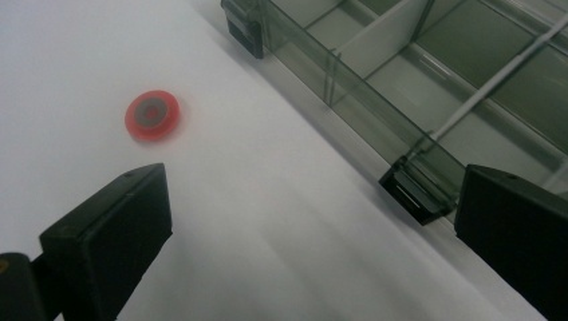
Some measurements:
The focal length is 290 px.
Operator: Check which of the box latch seen at (415, 191) and point (86, 194) is farther from the camera.
Options: the box latch seen at (415, 191) | point (86, 194)
Robot: point (86, 194)
Operator: I'd like to know how much farther point (131, 83) is than point (359, 289) from where the camera is.
Options: 9 cm | 1 cm | 4 cm | 2 cm
Robot: 4 cm
Operator: Hey, which is nearer the camera, point (350, 80) or point (85, 155)?
Options: point (350, 80) | point (85, 155)
Robot: point (350, 80)
Operator: What is the distance between the camera and point (316, 133)?
Options: 38 cm | 9 cm | 15 cm | 24 cm
Robot: 15 cm
